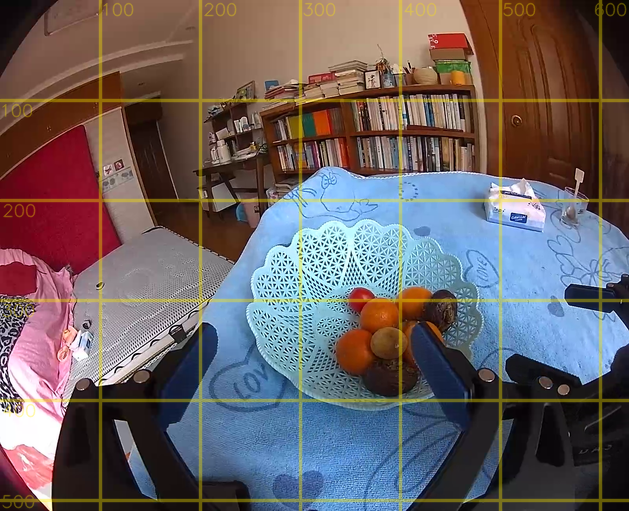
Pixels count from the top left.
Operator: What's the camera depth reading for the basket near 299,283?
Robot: Somewhere near 0.263 m.
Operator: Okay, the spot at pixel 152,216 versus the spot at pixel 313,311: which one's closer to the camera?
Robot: The spot at pixel 313,311 is the nearer one.
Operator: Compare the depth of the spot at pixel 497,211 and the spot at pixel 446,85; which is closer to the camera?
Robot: The spot at pixel 497,211 is in front.
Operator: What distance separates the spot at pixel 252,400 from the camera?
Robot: The camera is 0.160 m from the spot at pixel 252,400.
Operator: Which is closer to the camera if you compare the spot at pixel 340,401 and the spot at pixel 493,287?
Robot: The spot at pixel 340,401 is the nearer one.
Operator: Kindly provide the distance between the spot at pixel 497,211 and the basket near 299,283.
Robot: Estimated: 0.374 m.
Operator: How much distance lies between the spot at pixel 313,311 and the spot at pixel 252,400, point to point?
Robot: Estimated: 0.118 m.
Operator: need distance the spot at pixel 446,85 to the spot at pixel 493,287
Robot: About 1.190 m apart.
